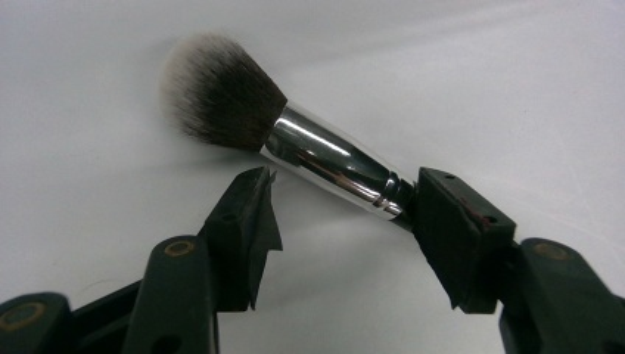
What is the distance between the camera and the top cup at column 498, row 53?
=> This photo doesn't show any top cup.
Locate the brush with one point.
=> column 295, row 148
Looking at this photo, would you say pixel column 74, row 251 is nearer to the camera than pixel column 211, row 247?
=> no
